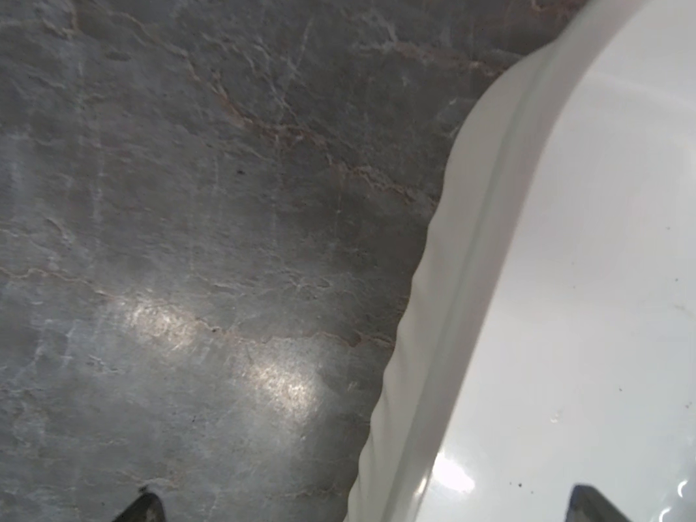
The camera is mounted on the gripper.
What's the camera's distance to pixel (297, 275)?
It's 14.0 centimeters away.
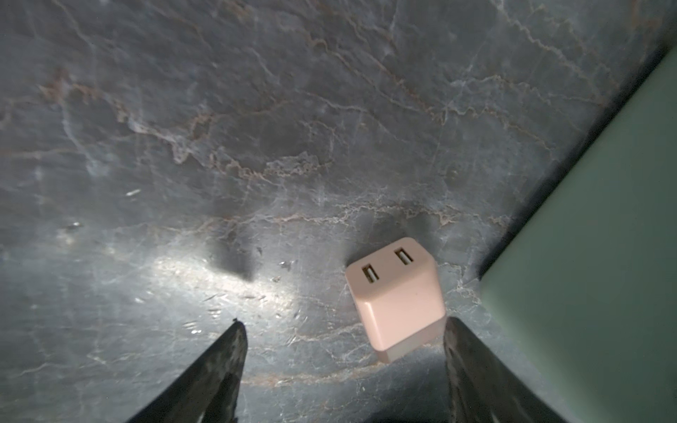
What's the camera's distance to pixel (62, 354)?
It's 9.6 centimeters away.
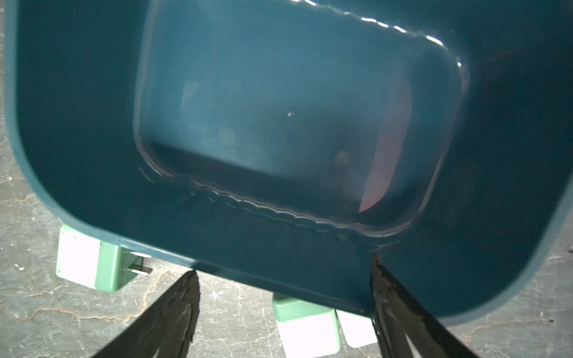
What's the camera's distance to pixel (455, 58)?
It's 13.7 centimeters away.
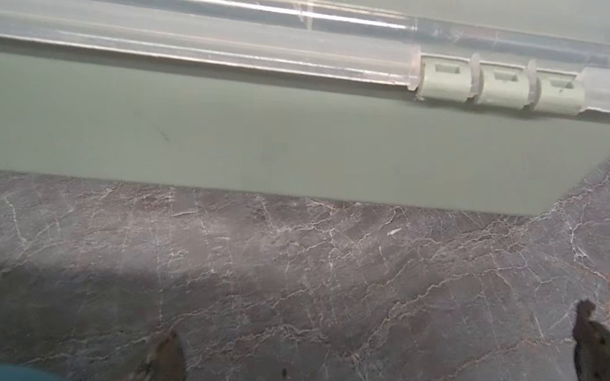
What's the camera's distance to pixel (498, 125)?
It's 14.2 centimeters away.
